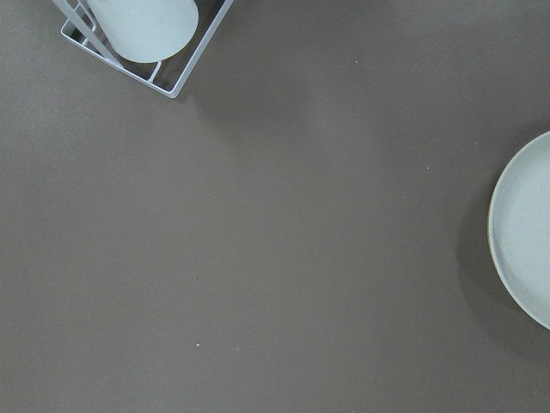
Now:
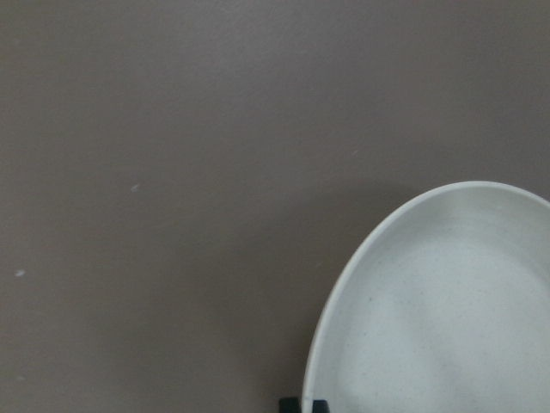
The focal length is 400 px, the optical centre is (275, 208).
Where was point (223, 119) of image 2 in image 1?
[516, 119]
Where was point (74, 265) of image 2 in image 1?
[441, 168]
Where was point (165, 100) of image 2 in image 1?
[491, 106]
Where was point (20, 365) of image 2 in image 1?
[414, 201]
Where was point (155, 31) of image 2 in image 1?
[494, 73]
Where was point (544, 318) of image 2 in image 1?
out of view
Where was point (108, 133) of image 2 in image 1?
[464, 117]
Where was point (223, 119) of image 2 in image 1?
[517, 119]
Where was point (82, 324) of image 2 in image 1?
[439, 193]
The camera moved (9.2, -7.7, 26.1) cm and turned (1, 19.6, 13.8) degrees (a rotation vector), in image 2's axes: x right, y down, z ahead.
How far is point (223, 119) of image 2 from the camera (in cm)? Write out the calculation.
Match in image 1: (516, 119)
Lens distortion: small
With the camera's turn undone = (516, 119) rotated by (-1, -19.6, -13.8) degrees = (334, 103)
Disparity in x = 334 − 223 = 111 px
Pixels from centre = 334 − 275 = 59 px
Depth = (focal length × move right − pixels from centre × move ahead) ÷ disparity = (400 × 9.2 − 59 × 26.1) ÷ 111 = (3680 − 1539.9) ÷ 111 = 2140.1 ÷ 111 = 19.3 cm
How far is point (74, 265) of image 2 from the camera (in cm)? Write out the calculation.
Match in image 1: (441, 168)
Lens distortion: small
With the camera's turn undone = (441, 168) rotated by (-1, -19.6, -13.8) degrees = (284, 158)
Disparity in x = 284 − 74 = 210 px
Pixels from centre = 284 − 275 = 9 px
Depth = (focal length × move right − pixels from centre × move ahead) ÷ disparity = (400 × 9.2 − 9 × 26.1) ÷ 210 = (3680 − 234.9) ÷ 210 = 3445.1 ÷ 210 = 16.4 cm
